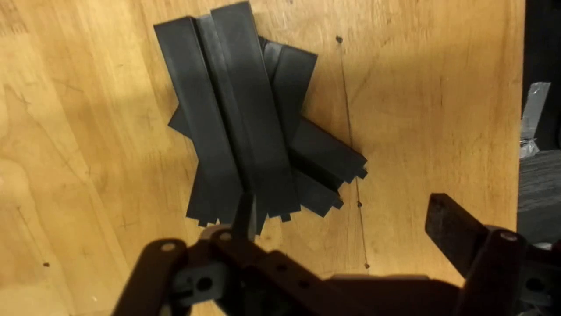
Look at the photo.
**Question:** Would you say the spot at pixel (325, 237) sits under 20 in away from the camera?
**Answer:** yep

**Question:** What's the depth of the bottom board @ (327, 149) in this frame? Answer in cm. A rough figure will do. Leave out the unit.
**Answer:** 26

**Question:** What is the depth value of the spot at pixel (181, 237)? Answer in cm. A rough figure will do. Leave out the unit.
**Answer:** 30

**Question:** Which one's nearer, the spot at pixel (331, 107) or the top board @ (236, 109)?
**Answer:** top board @ (236, 109)

